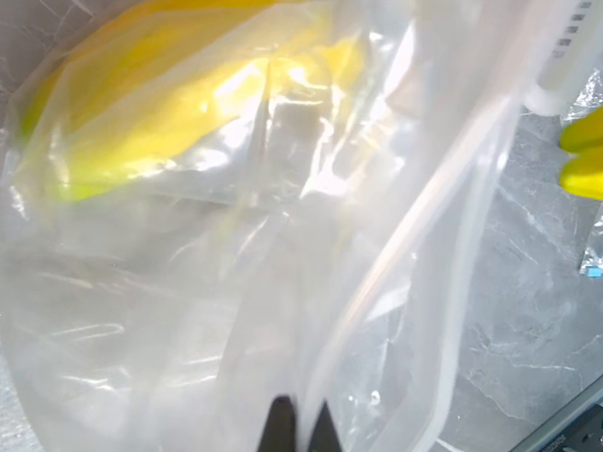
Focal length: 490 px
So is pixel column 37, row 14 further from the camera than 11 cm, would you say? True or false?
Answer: True.
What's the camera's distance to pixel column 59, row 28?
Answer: 23 cm.
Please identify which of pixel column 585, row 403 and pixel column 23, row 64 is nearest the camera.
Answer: Pixel column 23, row 64.
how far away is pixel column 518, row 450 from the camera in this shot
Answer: 52 cm.
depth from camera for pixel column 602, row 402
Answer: 59 cm.
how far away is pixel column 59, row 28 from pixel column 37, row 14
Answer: 1 cm.
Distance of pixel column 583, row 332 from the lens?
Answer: 55 cm.
